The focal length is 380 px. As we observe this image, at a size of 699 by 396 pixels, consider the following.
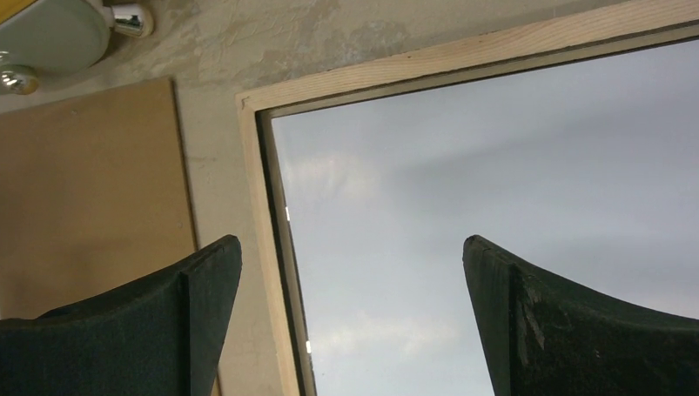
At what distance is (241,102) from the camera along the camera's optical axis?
0.849 feet

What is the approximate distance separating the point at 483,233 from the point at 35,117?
42.4 cm

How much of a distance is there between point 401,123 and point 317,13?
9.3 centimetres

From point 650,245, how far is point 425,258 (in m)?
0.124

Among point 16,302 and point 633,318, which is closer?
point 633,318

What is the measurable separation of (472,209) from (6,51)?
32.0 cm

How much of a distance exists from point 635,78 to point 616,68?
0.010m

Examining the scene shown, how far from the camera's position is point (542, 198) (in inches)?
8.48

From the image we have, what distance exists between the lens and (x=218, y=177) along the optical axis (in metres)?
0.299

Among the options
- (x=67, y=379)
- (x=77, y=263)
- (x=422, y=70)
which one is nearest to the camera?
(x=67, y=379)

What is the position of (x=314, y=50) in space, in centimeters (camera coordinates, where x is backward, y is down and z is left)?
(-25.6, -9.9, 2.3)

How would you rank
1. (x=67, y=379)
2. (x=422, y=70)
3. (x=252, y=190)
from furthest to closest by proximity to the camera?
(x=252, y=190)
(x=422, y=70)
(x=67, y=379)

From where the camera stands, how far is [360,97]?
9.63 inches

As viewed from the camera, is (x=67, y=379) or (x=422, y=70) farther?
(x=422, y=70)

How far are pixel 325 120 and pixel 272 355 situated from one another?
7.55 inches

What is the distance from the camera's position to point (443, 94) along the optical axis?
0.746 ft

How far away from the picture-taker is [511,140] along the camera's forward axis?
0.217 metres

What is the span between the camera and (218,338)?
123 millimetres

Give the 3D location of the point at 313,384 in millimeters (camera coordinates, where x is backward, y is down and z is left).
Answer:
(-287, 143, 27)

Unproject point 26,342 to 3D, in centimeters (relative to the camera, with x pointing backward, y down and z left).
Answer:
(-5.3, 2.0, 4.5)

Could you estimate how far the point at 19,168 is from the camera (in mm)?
390

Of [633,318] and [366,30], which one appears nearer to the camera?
[633,318]

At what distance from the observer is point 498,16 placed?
0.213 meters
